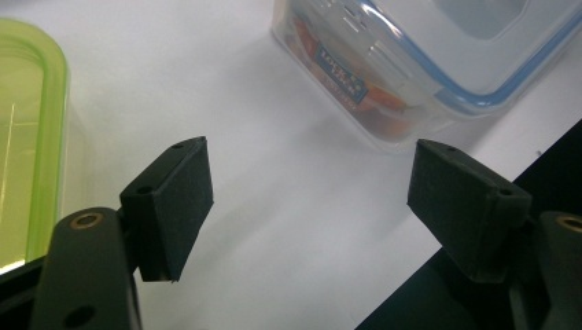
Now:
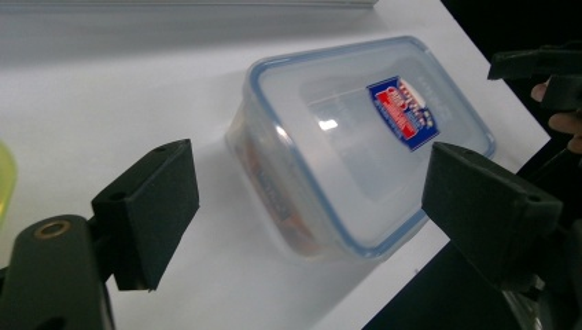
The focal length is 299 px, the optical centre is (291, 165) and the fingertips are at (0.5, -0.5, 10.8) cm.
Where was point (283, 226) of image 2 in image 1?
[360, 110]
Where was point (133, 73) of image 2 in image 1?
out of view
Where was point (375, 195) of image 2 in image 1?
[484, 33]
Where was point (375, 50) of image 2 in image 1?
out of view
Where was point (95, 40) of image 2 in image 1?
out of view
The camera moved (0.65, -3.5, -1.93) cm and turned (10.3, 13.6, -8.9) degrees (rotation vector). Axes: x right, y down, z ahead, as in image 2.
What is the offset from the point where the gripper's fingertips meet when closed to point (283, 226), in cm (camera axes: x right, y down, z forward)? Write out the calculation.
Match in image 1: (360, 110)
Lens distortion: small
Corrected for the turn = (360, 110) rotated by (-10.3, -13.6, 8.9) degrees = (291, 171)
Parallax in y = 171 - 226 = -55 px
Pixels from centre = 171 - 165 = 6 px
Depth = (focal length · move down - pixels from centre · move ahead) / parallax = (299 · (-3.5) - 6 · (-1.93)) / (-55) = (-1046.5 - (-11.58)) / (-55) = -1034.92 / (-55) = 18.8 cm
Right of the camera = (x - centre x) · depth / focal length = (283 - 291) · 18.8 / 299 = -0.5 cm
Down from the camera = (y - centre y) · depth / focal length = (226 - 165) · 18.8 / 299 = 3.8 cm
From the fingertips = (right, down, depth) - fingertips = (-0.5, 3.8, 18.8) - (0.5, -0.5, 10.8) = (-1.0, 4.3, 8.0) cm
Between the fingers? no
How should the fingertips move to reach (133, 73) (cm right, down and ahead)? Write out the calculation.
Match in image 1: out of view, so can't triangulate
Depth by eye ≈ 20.3 cm
Right of the camera = (x - centre x) · depth / focal length = (133 - 291) · 20.3 / 299 = -10.7 cm
Down from the camera = (y - centre y) · depth / focal length = (73 - 165) · 20.3 / 299 = -6.2 cm
From the fingertips = (right, down, depth) - fingertips = (-10.7, -6.2, 20.3) - (0.5, -0.5, 10.8) = (-11.2, -5.7, 9.5) cm
Between the fingers? no
